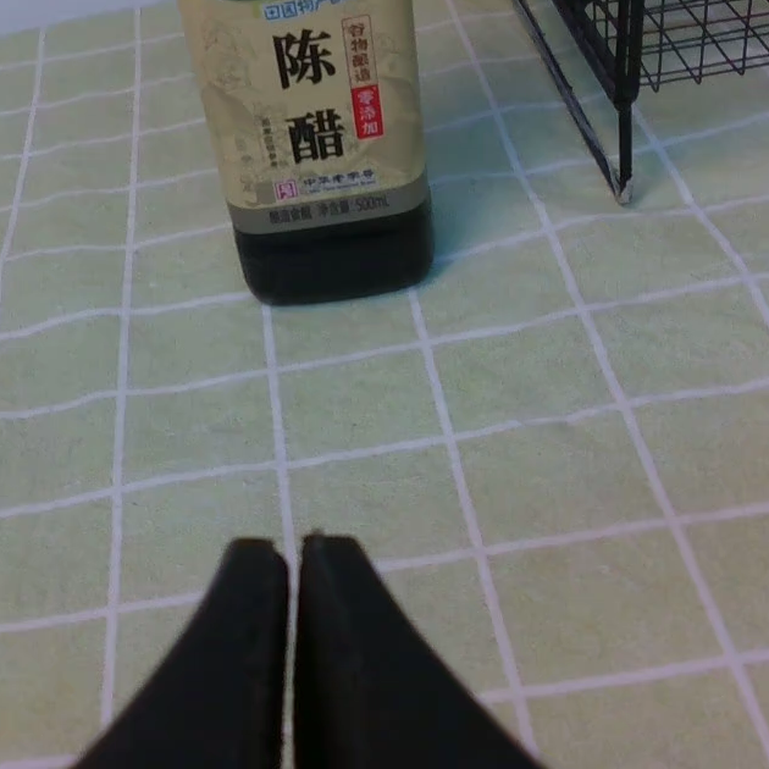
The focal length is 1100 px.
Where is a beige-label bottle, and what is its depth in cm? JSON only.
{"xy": [304, 97], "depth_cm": 32.4}
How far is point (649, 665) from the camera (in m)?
0.253
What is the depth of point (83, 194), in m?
0.449
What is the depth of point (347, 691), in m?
0.083
